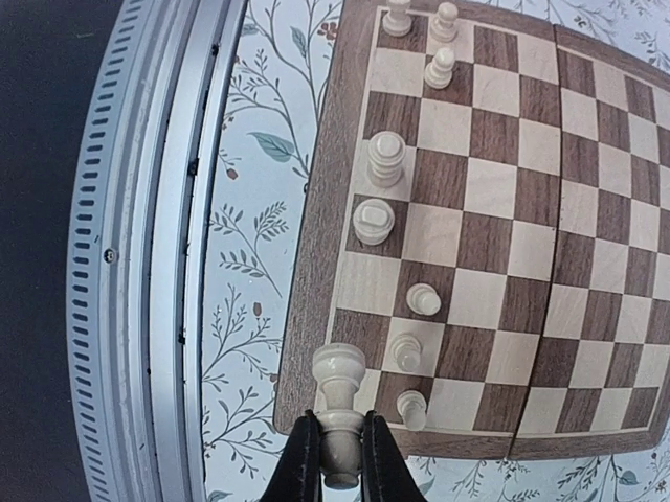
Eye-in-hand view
- Quick one: depth of point column 297, row 159? Use mm.
- approximately 216 mm
- Determine whether point column 521, row 243 is positioned farther from the camera than point column 326, row 469.
- yes
- i need the depth for point column 428, row 358
Use mm.
- approximately 182 mm
- Depth to point column 466, row 415, please. Use mm.
- approximately 178 mm
- camera to point column 403, row 379 distance pls
Use mm.
- approximately 183 mm
- In this picture, how far from the camera is point column 314, row 177? Use mm.
- approximately 190 mm
- How much is the distance from point column 326, row 469 to point column 297, row 159? Use mm.
- approximately 182 mm
